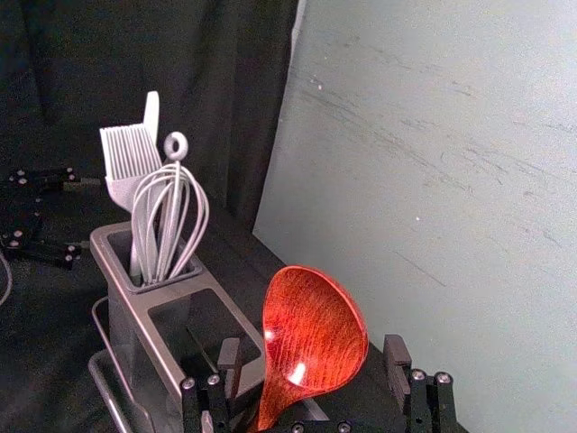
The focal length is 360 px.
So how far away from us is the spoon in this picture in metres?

0.183

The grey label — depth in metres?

Not in view.

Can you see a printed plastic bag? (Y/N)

N.

